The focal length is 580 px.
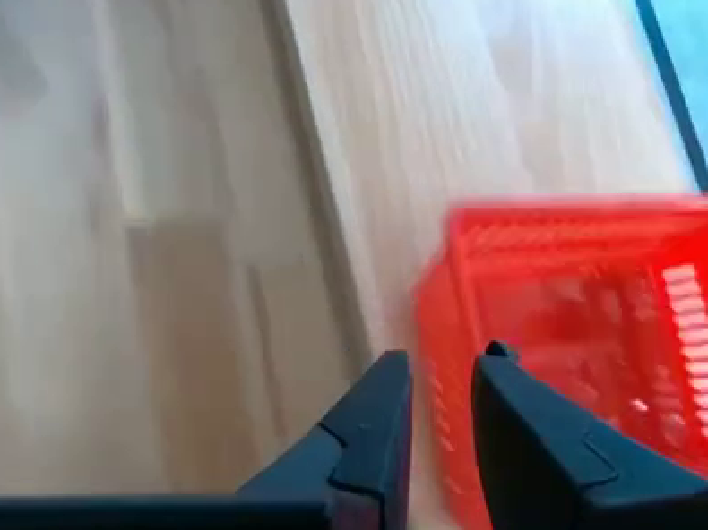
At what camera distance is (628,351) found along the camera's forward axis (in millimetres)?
262

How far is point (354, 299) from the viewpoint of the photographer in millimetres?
220

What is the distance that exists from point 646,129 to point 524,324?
0.461 ft

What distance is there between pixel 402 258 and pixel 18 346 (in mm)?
144

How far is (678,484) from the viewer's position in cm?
5.8

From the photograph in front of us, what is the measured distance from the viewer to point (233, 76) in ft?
0.896

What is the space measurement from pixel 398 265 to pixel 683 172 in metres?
0.187

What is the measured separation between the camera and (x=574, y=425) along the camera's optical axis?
72mm

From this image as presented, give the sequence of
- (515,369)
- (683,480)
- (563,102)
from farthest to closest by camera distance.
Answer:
1. (563,102)
2. (515,369)
3. (683,480)

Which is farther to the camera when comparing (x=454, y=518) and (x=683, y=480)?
(x=454, y=518)

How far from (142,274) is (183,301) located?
1.9 centimetres

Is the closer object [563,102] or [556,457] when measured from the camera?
[556,457]

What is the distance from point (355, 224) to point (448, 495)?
0.347 ft

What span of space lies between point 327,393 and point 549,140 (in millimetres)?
158

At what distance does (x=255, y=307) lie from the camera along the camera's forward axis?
9.82 inches

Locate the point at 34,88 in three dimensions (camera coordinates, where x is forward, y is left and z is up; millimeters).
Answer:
(240, 127, 70)

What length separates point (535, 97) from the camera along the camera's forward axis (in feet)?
0.914

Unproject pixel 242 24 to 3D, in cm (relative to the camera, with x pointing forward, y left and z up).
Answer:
(28.2, 5.3, 11.5)

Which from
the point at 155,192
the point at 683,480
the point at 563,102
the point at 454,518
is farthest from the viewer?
the point at 563,102

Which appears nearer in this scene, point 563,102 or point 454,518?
point 454,518

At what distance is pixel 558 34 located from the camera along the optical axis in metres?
0.295

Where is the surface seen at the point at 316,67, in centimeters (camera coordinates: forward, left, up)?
(23.5, 1.5, 7.9)

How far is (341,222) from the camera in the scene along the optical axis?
0.223 m
